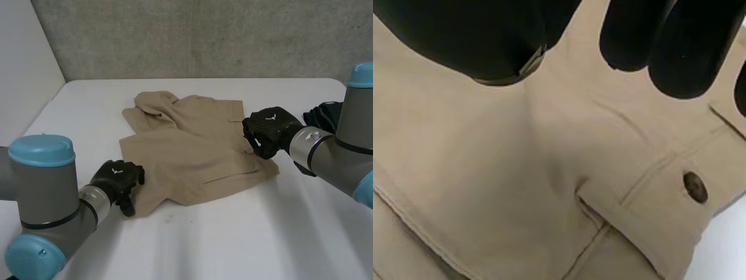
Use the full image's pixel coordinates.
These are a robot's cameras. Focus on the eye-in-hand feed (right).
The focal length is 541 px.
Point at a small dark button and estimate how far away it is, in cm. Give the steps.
Location: (693, 186)
Endpoints: (687, 171), (703, 202)
Size in pixels = √((703 − 687)² + (202 − 171)²) = 35 px
Real size ≈ 2.1 cm
Depth = focal length × real size / size in pixels = 541 × 2.1 / 35 = 32.5 cm
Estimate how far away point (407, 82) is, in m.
0.266
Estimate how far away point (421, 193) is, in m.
0.224
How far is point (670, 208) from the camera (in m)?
0.290
